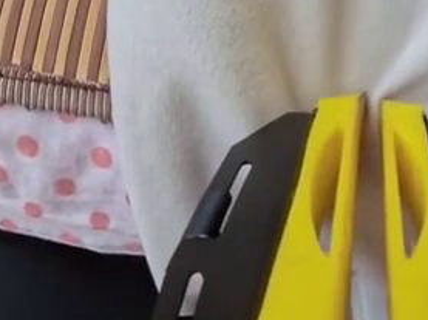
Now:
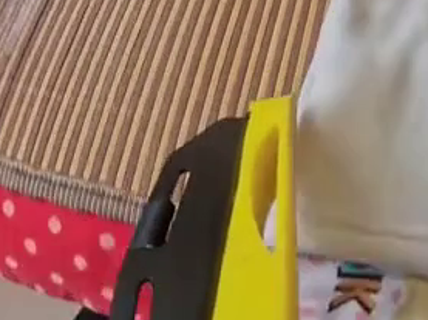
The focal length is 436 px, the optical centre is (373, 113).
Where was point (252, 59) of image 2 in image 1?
out of view
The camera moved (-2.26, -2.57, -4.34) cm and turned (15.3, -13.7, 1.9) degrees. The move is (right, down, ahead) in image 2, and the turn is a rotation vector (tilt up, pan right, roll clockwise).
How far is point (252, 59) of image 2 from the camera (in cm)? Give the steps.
In image 1: out of view, so can't triangulate
Estimated depth ~ 22.0 cm
